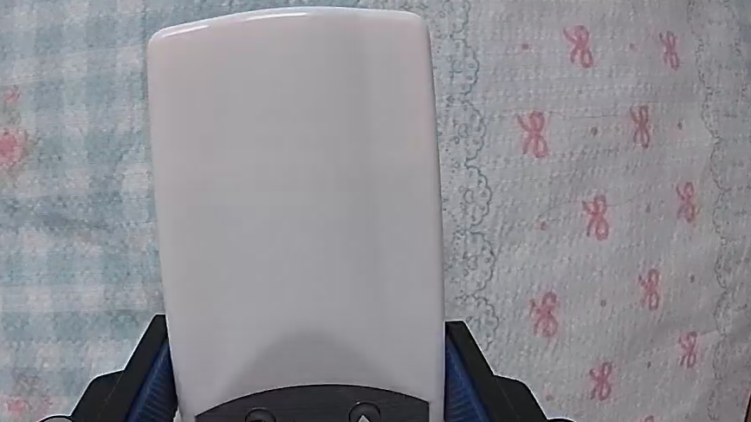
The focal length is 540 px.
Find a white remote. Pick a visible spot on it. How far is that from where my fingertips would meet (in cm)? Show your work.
Where the fingertips would meet: pixel (309, 335), depth ≈ 13.1 cm
White remote: pixel (294, 124), depth ≈ 10.1 cm
Forward = object depth - fingertip depth = 10.1 - 13.1 = -3.0 cm
Right of the fingertips ≈ -0.3 cm
Down from the fingertips ≈ -4.8 cm
Distance = √(forward² + right² + down²) = √((-3.0)² + (-0.3)² + (-4.8)²) = 5.7 cm
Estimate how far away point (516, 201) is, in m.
0.166
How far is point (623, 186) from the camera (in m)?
0.170
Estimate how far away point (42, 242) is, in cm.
15.0
